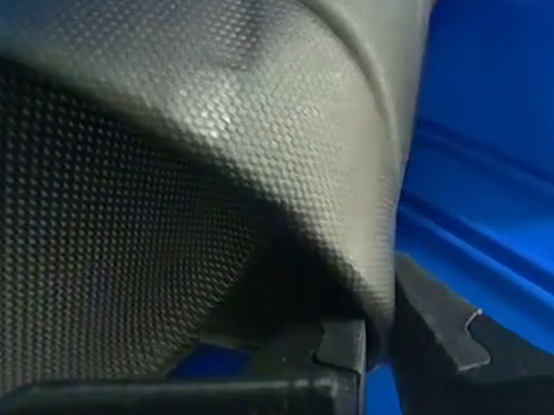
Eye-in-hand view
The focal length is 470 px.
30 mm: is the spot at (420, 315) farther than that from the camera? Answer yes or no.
Yes
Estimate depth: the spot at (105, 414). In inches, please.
The camera is 1.4 in from the spot at (105, 414).
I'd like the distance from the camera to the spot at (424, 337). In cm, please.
Roughly 7.2 cm.
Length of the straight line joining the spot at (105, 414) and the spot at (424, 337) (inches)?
Around 2.0 in.
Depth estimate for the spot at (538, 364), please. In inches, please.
The camera is 2.3 in from the spot at (538, 364).
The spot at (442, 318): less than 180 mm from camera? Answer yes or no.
Yes
